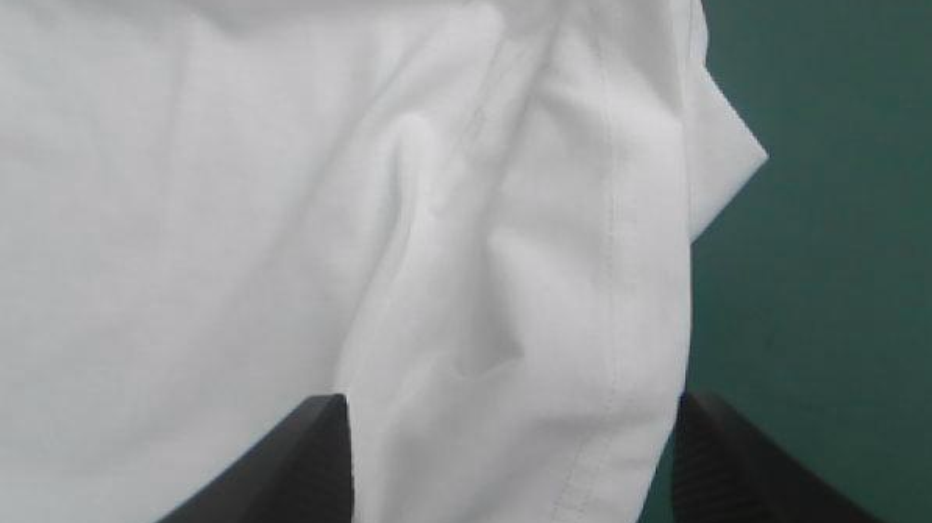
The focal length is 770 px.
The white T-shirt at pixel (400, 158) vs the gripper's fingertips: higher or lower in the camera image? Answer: In the camera image, the white T-shirt at pixel (400, 158) appears higher than the gripper's fingertips.
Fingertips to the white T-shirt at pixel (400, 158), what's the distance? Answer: My estimate: 12.9 centimetres.
